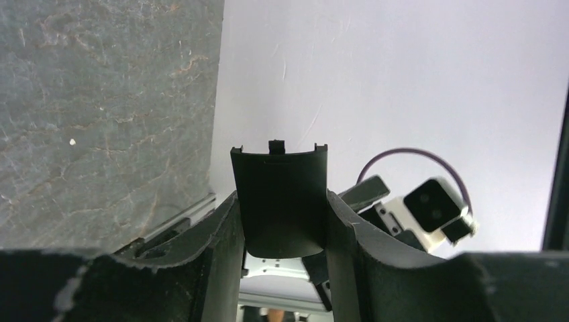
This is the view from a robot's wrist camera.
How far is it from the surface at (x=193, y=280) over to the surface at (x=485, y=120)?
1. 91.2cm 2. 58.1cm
1

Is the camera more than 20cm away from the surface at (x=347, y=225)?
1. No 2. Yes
1

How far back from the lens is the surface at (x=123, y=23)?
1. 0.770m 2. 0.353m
2

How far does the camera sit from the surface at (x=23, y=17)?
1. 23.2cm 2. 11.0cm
1

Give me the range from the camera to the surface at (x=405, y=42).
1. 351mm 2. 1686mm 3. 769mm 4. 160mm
3

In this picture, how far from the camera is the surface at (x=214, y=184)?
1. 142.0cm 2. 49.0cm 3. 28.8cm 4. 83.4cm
4

